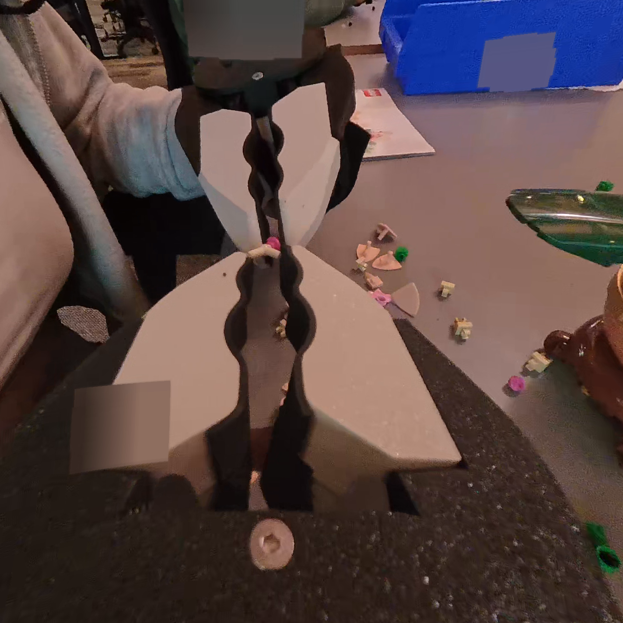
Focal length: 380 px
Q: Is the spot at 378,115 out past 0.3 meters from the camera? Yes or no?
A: yes
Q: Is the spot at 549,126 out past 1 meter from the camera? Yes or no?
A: no
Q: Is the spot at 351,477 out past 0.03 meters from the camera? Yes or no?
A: yes
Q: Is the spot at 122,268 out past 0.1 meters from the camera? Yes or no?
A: yes
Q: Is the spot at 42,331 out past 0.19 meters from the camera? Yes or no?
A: yes
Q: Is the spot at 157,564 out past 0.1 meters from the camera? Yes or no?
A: no
